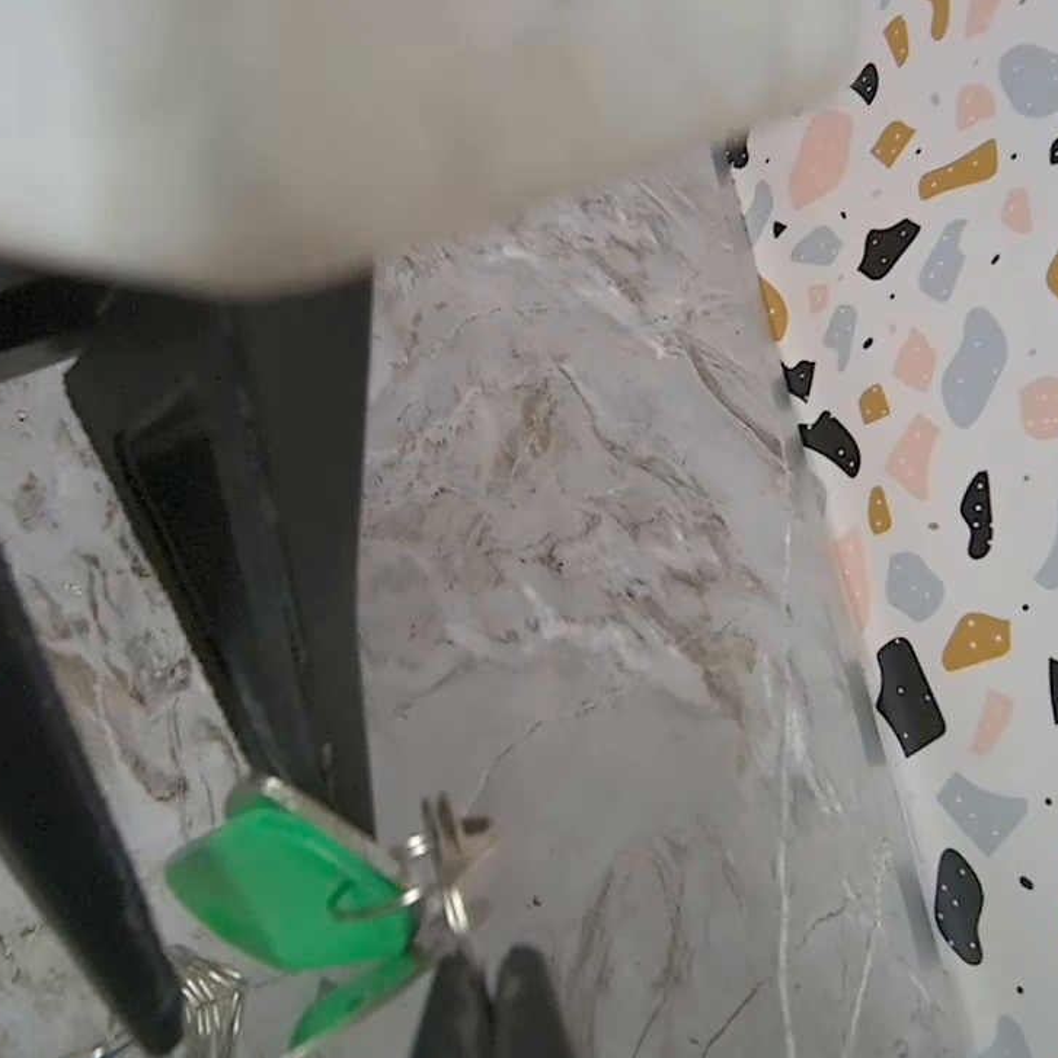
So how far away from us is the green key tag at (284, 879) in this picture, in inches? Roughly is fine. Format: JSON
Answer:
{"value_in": 4}
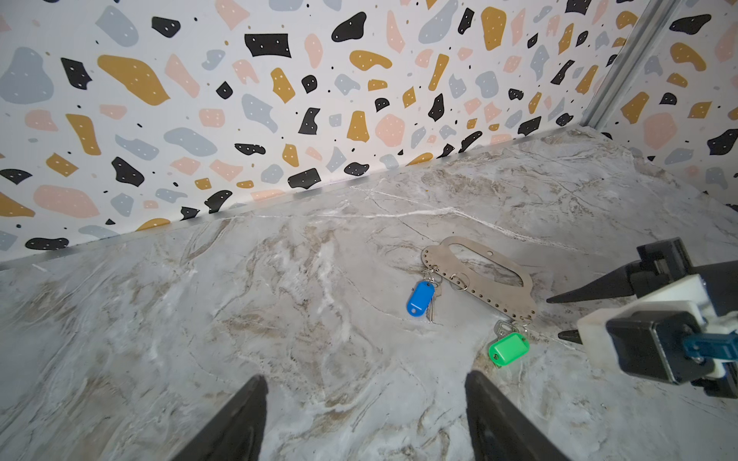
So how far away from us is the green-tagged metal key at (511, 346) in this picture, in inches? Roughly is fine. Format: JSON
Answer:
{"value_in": 11}
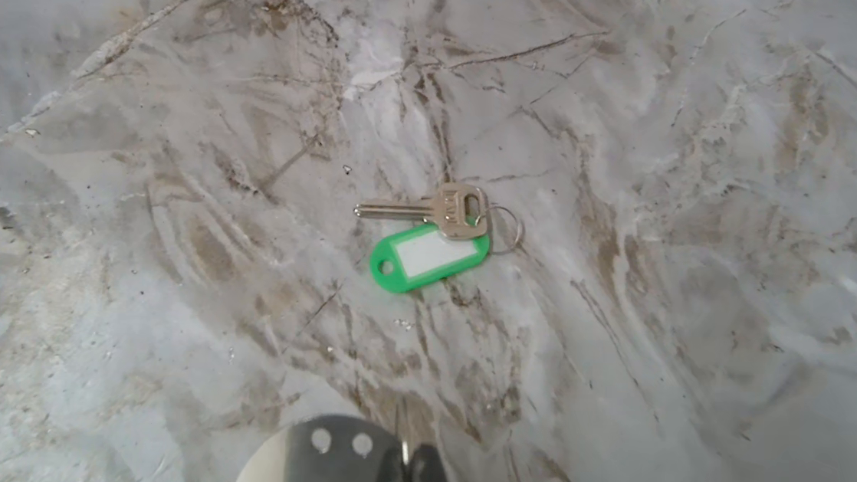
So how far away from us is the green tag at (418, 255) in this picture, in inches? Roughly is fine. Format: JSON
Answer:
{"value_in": 8}
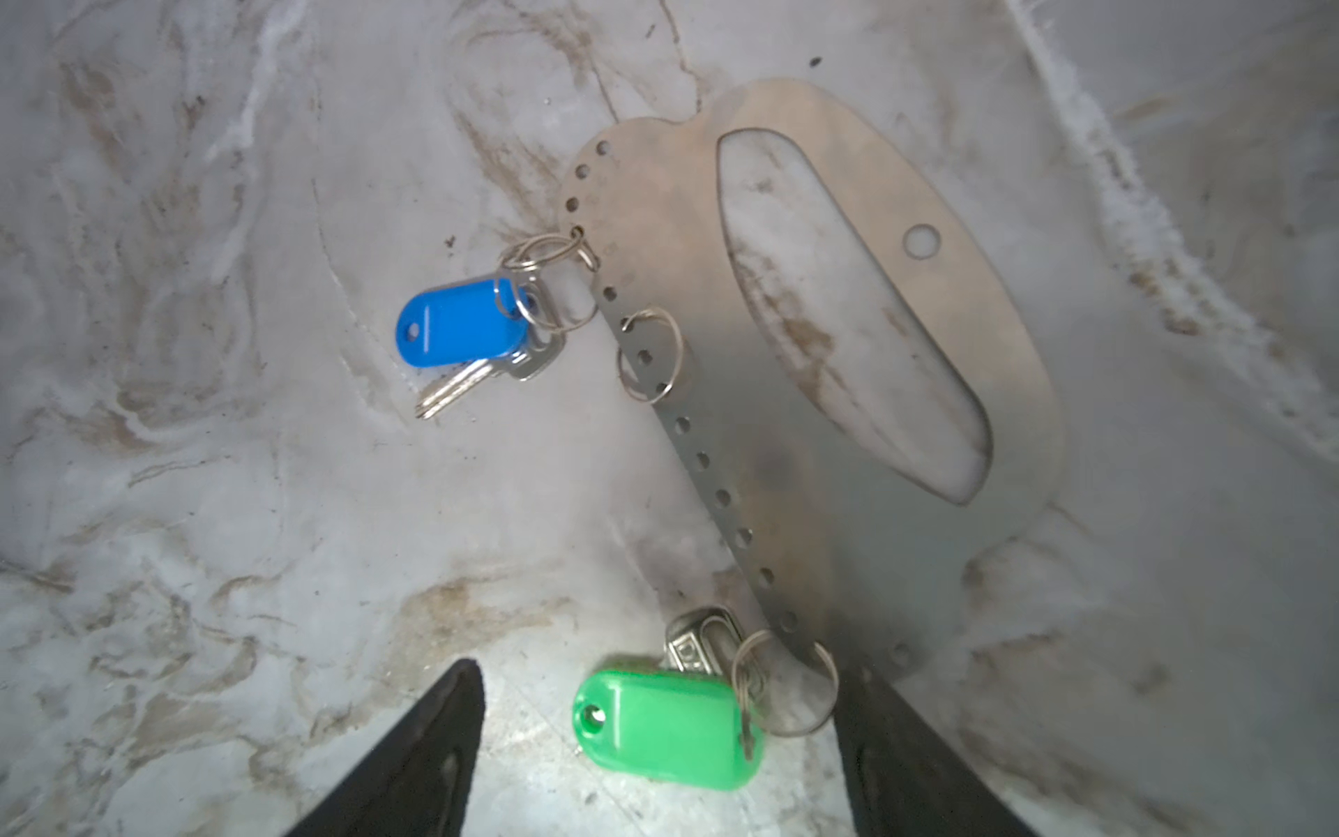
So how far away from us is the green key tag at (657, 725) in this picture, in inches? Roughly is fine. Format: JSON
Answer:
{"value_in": 5}
